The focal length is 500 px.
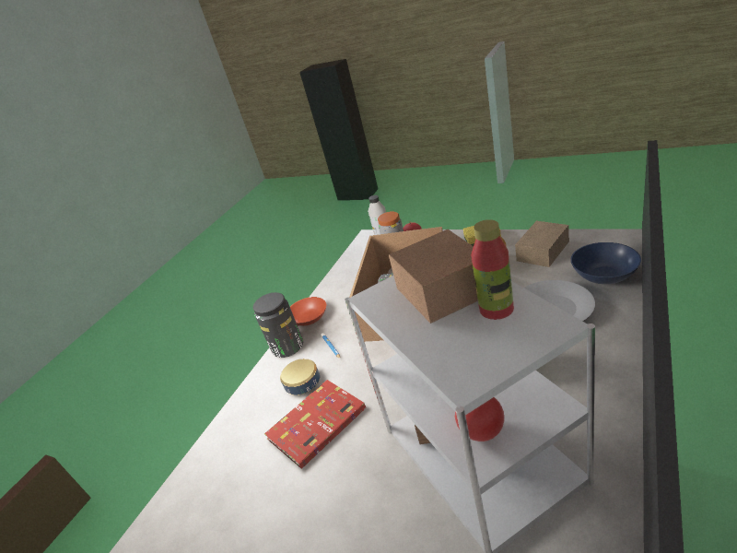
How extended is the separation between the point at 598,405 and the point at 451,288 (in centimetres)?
42.9

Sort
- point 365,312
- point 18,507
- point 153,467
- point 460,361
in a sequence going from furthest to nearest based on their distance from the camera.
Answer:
point 153,467
point 18,507
point 365,312
point 460,361

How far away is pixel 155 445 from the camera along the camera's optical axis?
241.5 cm

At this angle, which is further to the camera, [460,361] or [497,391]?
[460,361]

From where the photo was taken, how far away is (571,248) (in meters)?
1.307

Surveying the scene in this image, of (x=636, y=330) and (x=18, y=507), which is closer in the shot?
(x=636, y=330)

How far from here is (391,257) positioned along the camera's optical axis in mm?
731

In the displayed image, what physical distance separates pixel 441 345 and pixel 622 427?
1.395 feet

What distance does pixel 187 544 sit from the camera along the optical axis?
858mm

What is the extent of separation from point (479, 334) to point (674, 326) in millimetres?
2041

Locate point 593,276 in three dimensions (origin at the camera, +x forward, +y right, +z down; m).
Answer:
(1.119, 0.505, 0.001)

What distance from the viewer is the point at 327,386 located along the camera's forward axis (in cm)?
107.3

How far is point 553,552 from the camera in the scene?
0.710 meters

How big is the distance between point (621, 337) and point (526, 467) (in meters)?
0.375

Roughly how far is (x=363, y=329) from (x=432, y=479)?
417mm

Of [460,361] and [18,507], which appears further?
[18,507]

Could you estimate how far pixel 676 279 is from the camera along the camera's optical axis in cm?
250.9

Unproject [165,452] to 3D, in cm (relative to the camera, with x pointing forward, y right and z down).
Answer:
(235.9, -96.0, 83.4)

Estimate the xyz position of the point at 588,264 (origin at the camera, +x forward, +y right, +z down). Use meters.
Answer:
(1.216, 0.535, -0.028)

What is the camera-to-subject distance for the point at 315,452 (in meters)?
0.946

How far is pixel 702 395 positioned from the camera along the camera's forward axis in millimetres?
1935

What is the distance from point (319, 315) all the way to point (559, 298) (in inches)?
22.89

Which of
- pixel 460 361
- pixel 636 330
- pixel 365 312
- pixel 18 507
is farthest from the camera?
pixel 18 507
